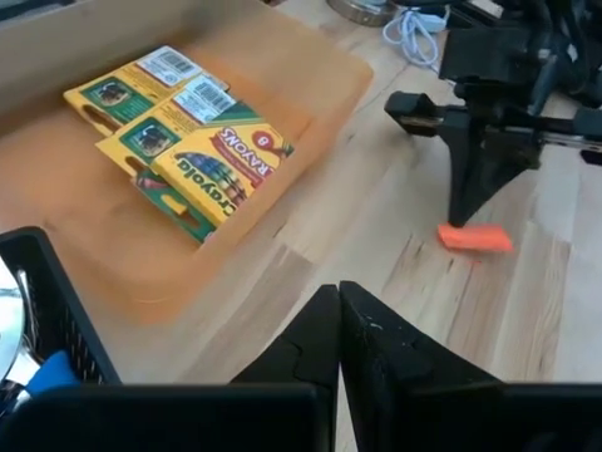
### Which has the larger depth value, the crayon boxes near (183, 145) or point (327, 84)?
Point (327, 84)

### Which has the larger depth value, point (282, 133) or point (575, 121)?
Point (282, 133)

### Which has the larger depth value, point (401, 329) or point (73, 145)?
Point (73, 145)

### Camera-to-point (48, 53) range in cm?
~27.5 cm

### Say whether point (230, 319) is located less than 50 cm from the camera that shot this. Return a boolean.
True

### How far does the crayon boxes near (183, 145) sit from point (327, 84) in cm?
~14.2 cm

